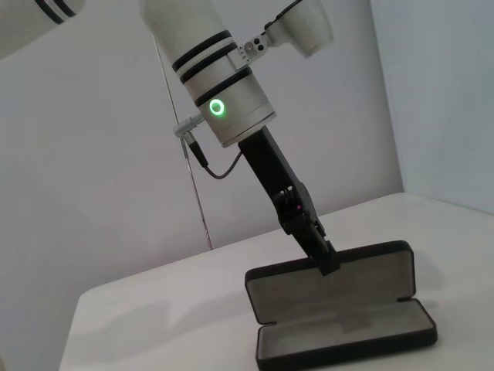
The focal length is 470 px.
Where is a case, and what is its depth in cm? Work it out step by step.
Pixel: (357, 312)
Endpoints: (258, 322), (415, 292)
Size in pixels = √((415 - 258)² + (322 - 292)²) = 160 px
Actual size ≈ 16.5 cm
Depth = focal length · actual size / size in pixels = 470 · 16.5 / 160 = 48.5 cm
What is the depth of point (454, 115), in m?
0.724
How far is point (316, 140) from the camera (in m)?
0.878
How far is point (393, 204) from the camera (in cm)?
88.0
